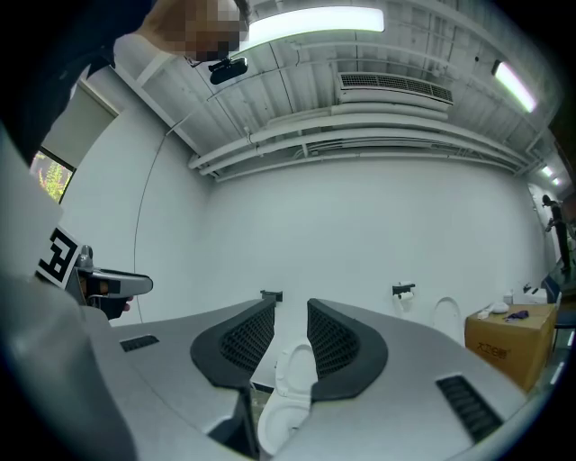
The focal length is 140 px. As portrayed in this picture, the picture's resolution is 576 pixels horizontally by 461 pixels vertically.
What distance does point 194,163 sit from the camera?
1397mm

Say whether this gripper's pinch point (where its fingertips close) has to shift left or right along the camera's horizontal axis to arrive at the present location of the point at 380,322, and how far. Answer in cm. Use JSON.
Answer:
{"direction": "right", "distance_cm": 5.9}

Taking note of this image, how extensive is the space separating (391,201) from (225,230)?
6.076 feet

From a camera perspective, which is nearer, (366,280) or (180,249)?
(366,280)

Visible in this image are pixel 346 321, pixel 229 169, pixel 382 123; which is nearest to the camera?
pixel 346 321

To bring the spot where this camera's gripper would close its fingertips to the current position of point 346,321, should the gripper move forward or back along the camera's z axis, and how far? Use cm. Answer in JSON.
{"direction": "back", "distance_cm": 3.9}

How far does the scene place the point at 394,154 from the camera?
1.179 m

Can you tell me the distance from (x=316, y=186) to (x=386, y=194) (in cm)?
73.4

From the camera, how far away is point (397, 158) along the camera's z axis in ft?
4.075

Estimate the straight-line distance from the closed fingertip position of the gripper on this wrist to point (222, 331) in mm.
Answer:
55

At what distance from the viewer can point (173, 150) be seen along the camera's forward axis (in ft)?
3.912

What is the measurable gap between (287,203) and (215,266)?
109.2 cm

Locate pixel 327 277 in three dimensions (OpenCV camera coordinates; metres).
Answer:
(0.318, 0.380, 1.100)

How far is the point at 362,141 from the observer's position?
4.095 ft

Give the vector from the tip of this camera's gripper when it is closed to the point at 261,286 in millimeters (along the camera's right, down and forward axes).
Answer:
(-263, 459, 1120)

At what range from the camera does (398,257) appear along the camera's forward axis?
3.212ft

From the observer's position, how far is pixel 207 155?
52.17 inches

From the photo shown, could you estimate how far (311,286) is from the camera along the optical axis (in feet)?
3.641

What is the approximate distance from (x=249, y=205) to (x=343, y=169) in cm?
116.3

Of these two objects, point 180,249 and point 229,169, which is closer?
point 180,249

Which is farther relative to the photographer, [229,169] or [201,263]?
[229,169]

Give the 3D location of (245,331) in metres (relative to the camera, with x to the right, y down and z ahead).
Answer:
(-0.029, 0.064, 0.074)

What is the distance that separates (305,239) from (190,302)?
1605mm

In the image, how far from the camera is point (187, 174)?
1451 mm

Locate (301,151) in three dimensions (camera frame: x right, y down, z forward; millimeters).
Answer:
(143, -958, 1449)

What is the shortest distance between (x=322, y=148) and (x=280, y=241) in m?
1.168

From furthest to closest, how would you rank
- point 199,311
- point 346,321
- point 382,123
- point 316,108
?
point 199,311 → point 316,108 → point 382,123 → point 346,321
